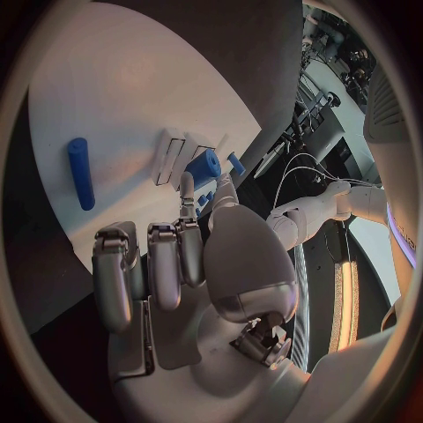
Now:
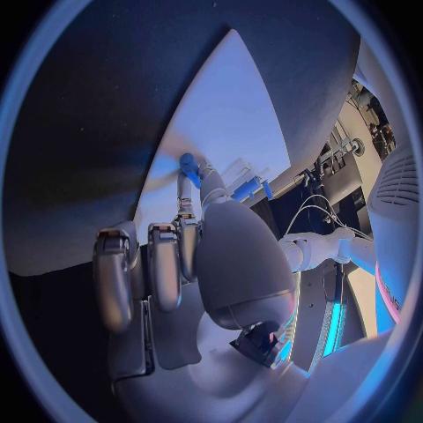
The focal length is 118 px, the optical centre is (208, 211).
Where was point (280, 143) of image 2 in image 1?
[226, 91]
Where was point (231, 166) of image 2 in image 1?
[158, 147]
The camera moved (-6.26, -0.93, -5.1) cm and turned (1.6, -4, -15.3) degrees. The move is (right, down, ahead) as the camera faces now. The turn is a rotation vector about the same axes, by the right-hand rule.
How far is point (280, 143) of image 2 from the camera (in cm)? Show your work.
Match in image 1: (226, 91)
Lens distortion: too large to triangulate
Depth by eye: about 16.3 cm
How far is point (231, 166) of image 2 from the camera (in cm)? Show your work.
Match in image 1: (158, 147)
Lens distortion: too large to triangulate
Depth by eye: about 16.6 cm
